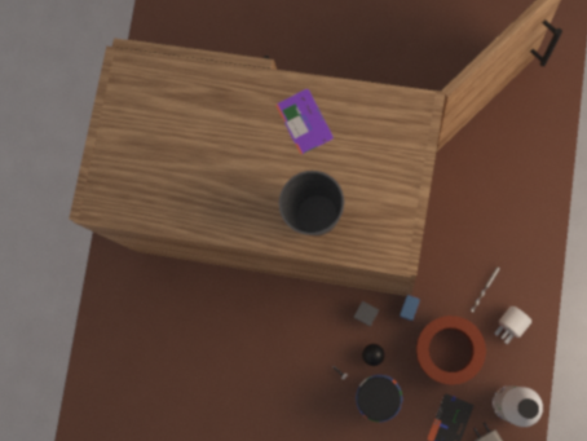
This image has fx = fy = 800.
### Find the distance between the spot at pixel (469, 330) and the cup seen at (312, 203).
0.39 m.

### Which sits closer to the camera, the cup seen at (312, 203) or the spot at pixel (150, 308), in this frame?
The cup seen at (312, 203).

### Say the depth of the spot at pixel (469, 330).
1.34 m.

### Out of the bottle seen at (517, 405) and the spot at pixel (560, 370), which is closer in?
The bottle seen at (517, 405).

### Roughly how far is the spot at pixel (560, 370) from the bottle seen at (517, 405) in the actual scene?
1.01 m.

### Which object, the spot at pixel (507, 65) or the spot at pixel (570, 296), has more distance to the camera?
The spot at pixel (570, 296).

### Let me know the depth of the spot at pixel (323, 142).
1.17 m.

